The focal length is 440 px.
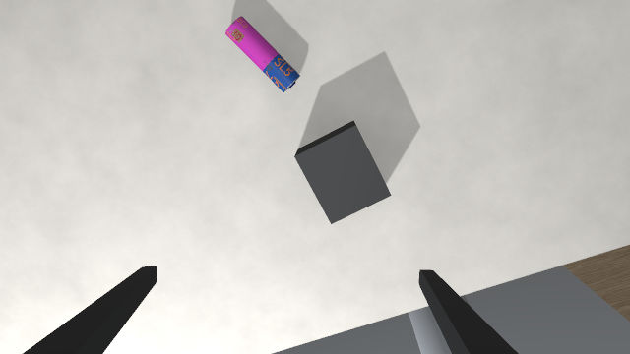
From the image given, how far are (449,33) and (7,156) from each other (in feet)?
1.41

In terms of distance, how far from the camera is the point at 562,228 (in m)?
0.41

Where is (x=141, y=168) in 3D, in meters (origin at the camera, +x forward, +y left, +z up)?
(0.417, 0.166, 0.008)

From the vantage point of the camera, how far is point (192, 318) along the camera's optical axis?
1.483 ft

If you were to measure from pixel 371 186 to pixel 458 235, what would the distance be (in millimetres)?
112

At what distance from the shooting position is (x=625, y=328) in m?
0.77

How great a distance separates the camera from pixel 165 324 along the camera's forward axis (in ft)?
1.49

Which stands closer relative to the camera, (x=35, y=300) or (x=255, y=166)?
(x=255, y=166)

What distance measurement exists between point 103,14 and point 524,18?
0.37 m

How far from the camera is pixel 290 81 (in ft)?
1.22

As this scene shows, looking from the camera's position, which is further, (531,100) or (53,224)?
(53,224)

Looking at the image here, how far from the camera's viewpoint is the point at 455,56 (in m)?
0.38

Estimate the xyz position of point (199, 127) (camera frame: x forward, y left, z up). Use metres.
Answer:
(0.405, 0.108, 0.046)

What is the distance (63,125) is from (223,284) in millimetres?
217

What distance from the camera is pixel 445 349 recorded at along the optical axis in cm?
51.7

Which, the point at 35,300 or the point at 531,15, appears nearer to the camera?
the point at 531,15

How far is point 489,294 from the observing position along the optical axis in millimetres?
1006
